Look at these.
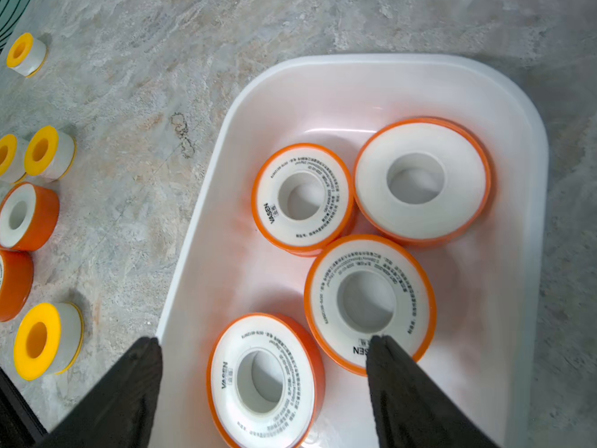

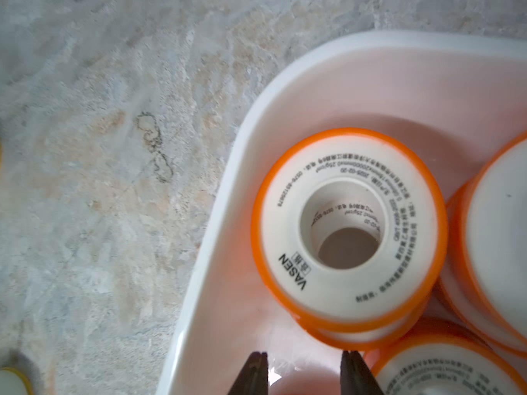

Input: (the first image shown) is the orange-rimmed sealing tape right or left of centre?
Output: left
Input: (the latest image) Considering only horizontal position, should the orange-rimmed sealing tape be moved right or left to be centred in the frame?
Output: left
